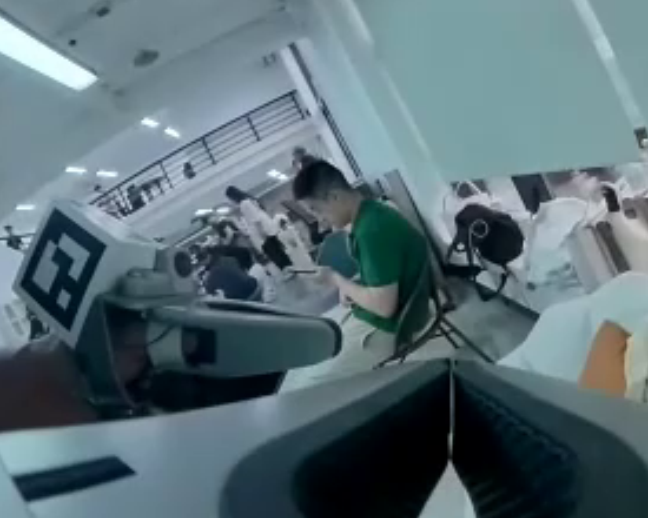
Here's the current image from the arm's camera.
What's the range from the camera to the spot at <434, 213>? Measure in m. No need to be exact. The spot at <434, 213> sits about 2.43 meters away.
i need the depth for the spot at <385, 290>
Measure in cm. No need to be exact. I'd estimate 138 centimeters.
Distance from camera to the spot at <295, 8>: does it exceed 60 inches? Yes.
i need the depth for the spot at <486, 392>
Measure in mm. It's roughly 87 millimeters from the lens.
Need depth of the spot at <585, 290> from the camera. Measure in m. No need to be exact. The spot at <585, 290> sits about 0.97 meters away.
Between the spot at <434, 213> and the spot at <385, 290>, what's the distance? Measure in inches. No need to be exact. Around 50 inches.
